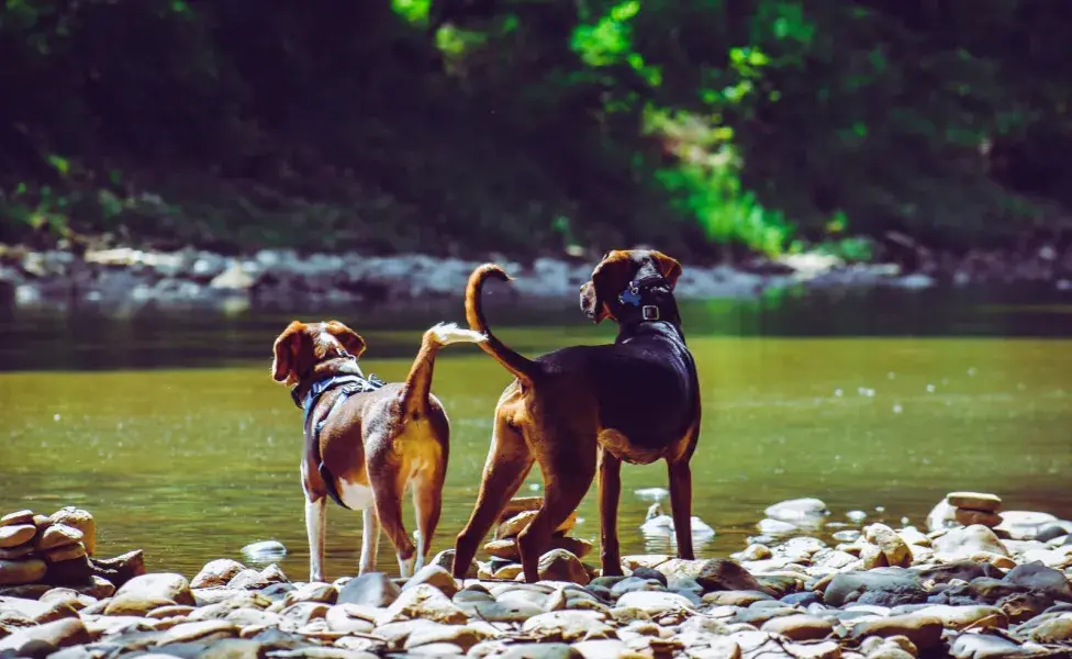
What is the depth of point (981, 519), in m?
21.297
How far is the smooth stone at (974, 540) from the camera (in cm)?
1951.6
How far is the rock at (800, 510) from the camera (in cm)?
2214.1
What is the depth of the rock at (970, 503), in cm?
2140.6
